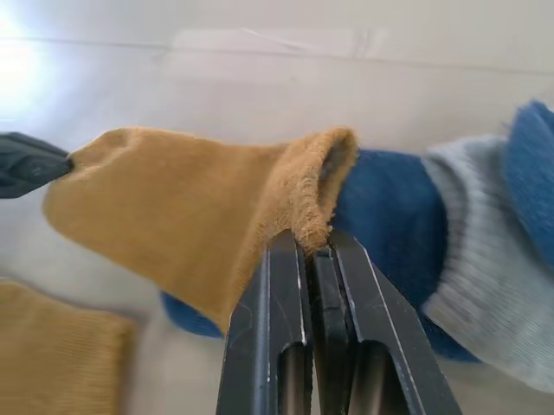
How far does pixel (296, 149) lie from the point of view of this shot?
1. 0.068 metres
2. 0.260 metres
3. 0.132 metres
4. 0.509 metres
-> 3.
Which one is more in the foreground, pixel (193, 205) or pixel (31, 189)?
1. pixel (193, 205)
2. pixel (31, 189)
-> 1.
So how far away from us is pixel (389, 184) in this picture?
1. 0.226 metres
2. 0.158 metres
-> 2.
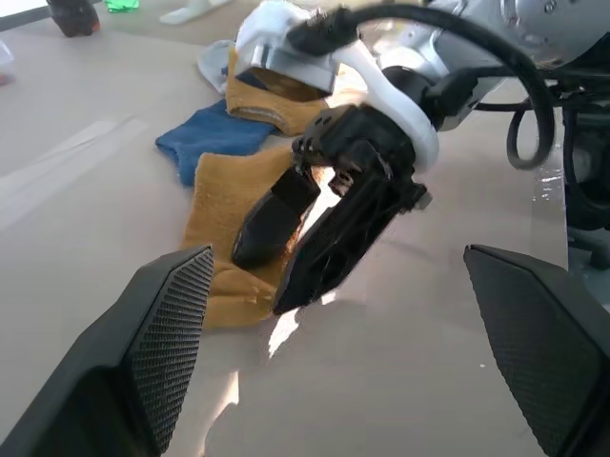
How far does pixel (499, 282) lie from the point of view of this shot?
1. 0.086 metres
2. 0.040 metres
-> 1.
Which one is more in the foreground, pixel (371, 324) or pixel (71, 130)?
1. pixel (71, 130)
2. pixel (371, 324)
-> 2.
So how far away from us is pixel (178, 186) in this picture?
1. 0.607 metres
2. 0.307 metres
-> 2.
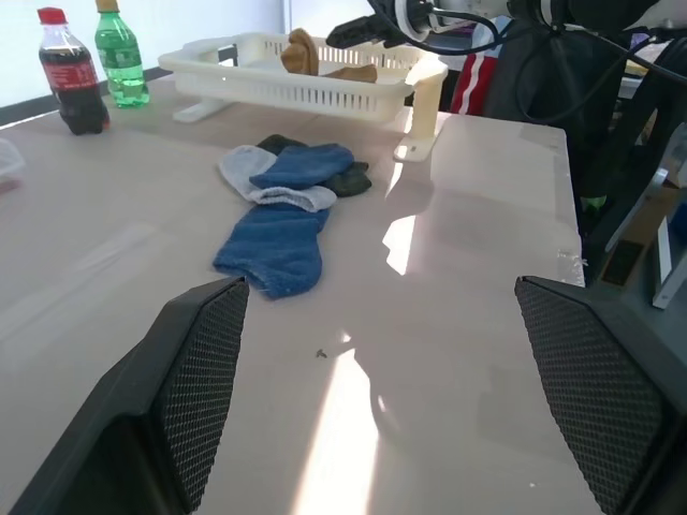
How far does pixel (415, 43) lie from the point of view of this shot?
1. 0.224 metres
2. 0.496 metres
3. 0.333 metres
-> 2.
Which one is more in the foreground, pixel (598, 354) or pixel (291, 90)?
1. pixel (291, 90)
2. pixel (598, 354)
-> 2.
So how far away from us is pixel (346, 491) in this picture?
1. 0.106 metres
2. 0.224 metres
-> 2.
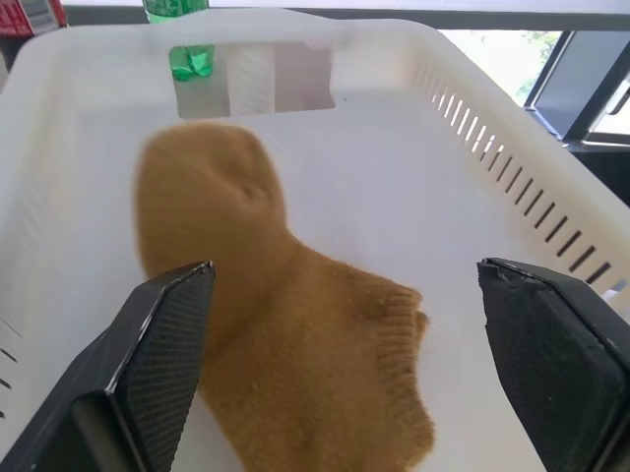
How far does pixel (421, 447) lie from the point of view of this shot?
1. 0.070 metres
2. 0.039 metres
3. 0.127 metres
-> 3.
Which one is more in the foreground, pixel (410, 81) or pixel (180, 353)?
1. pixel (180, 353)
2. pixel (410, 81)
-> 1.
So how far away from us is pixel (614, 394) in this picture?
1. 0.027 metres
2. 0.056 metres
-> 2.
